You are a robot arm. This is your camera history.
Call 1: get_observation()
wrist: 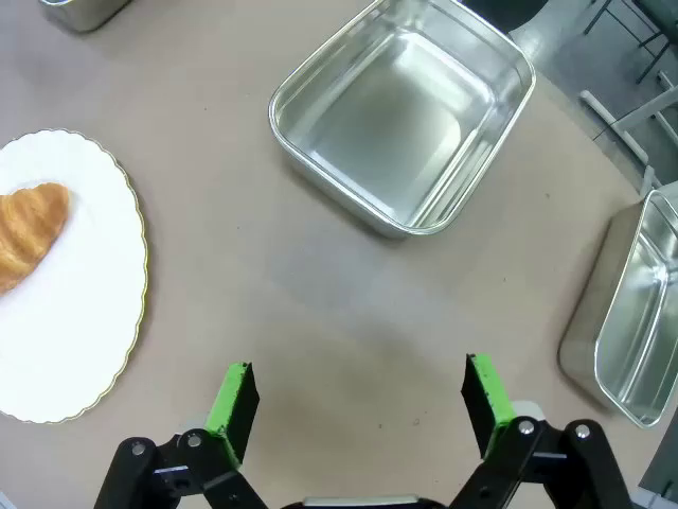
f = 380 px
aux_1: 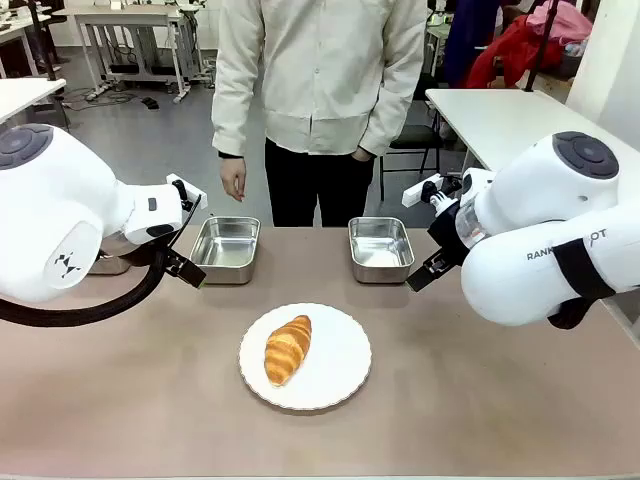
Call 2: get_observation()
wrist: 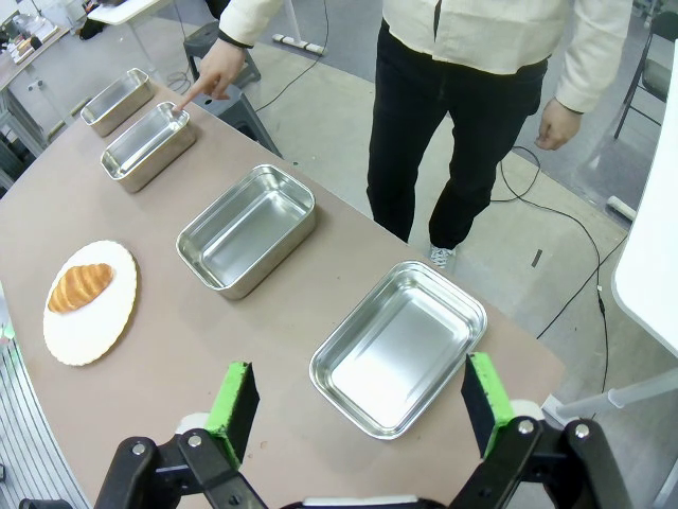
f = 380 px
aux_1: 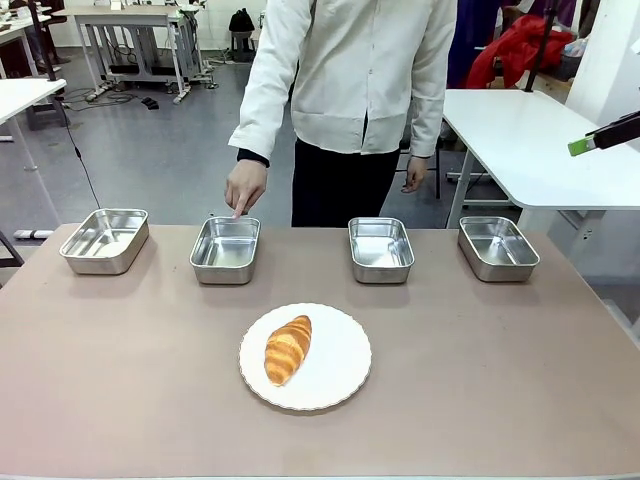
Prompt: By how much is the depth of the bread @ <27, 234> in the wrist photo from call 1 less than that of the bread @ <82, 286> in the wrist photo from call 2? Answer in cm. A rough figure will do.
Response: 32

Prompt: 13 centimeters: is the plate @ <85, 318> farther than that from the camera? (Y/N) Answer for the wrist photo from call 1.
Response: Y

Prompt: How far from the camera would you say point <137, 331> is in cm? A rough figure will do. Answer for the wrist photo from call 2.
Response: 51

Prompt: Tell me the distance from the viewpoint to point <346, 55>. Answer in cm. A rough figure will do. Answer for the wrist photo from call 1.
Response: 25

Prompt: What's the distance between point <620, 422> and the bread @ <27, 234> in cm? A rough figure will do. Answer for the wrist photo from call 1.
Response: 52

